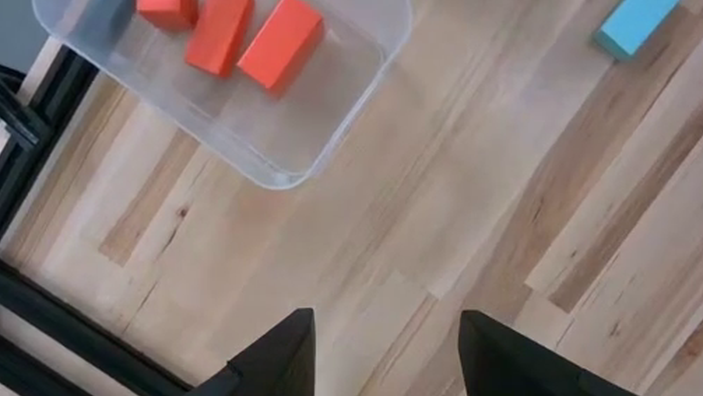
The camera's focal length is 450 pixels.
To shift the view from the light blue block near (617, 38) toward the red-orange block near (291, 34), should the camera pan right or left?
=> left
Which edge should a side-to-side scan start from, right or left, if the red-orange block near (291, 34) is meant to come after the light blue block near (617, 38)?
=> right
